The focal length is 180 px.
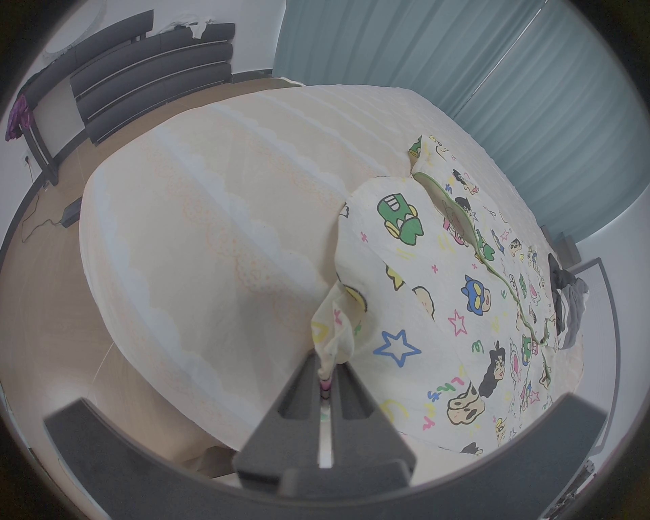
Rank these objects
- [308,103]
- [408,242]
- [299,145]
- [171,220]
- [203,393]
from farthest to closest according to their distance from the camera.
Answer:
[308,103] > [299,145] > [408,242] > [171,220] > [203,393]

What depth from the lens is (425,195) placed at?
15.8cm

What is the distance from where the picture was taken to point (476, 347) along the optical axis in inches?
4.78

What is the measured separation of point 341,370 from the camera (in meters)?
0.073

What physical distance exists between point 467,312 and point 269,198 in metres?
0.197

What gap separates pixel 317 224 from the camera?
12.0cm

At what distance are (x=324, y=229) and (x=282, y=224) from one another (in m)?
0.029

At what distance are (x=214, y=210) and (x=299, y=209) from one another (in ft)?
0.188

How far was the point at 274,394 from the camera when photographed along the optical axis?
7.5cm

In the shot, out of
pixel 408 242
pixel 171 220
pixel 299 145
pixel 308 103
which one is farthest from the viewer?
pixel 308 103

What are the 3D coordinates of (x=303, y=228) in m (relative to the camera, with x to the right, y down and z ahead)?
(-0.015, -0.021, 0.116)

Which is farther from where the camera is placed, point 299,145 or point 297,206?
point 299,145

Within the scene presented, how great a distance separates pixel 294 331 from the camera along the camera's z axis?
0.090m

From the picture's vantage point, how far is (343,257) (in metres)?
0.100

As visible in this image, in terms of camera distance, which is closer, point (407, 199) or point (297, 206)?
point (297, 206)

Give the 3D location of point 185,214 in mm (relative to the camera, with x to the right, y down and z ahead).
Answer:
(-91, -30, 94)

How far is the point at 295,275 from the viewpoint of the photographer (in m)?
0.102

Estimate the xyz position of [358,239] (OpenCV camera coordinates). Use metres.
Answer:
(0.021, -0.013, 0.110)

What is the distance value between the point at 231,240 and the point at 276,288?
40 mm

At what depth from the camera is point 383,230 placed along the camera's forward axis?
125 millimetres

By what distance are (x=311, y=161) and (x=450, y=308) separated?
0.586ft

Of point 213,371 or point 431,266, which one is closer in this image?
point 213,371

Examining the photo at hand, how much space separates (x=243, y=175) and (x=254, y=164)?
16mm
